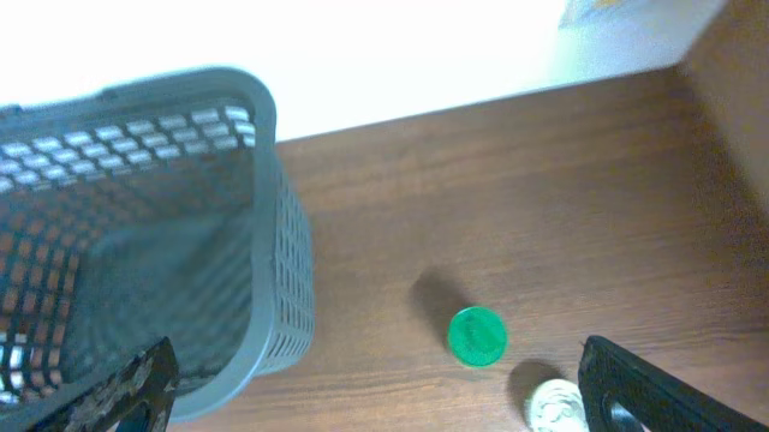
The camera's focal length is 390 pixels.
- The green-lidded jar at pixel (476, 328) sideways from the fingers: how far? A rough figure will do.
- 0.11 m right.
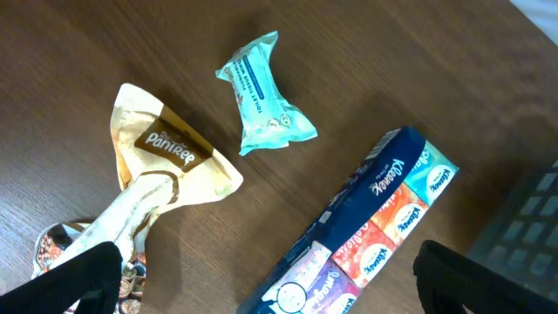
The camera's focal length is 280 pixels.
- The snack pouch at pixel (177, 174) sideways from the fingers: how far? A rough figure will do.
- 0.10 m left.
